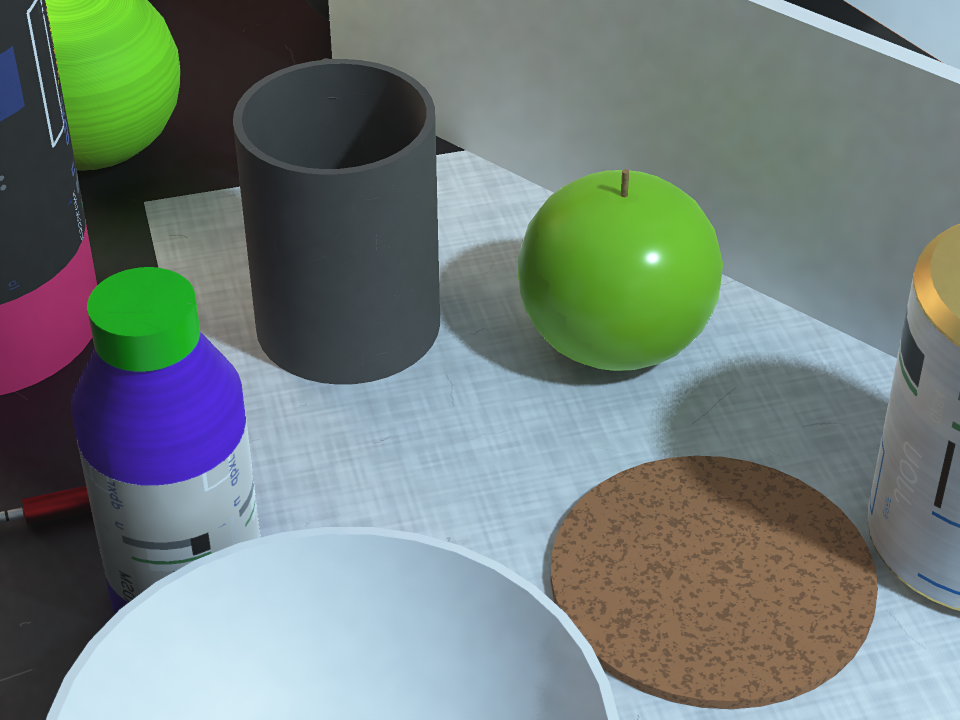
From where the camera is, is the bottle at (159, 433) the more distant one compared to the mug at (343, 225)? Nope.
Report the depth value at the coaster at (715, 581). Roughly 59.7 centimetres.
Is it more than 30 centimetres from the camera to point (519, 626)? Yep.
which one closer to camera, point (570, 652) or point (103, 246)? Point (570, 652).
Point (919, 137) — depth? Roughly 62.2 centimetres.
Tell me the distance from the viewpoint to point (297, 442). Roughly 65.0 centimetres.
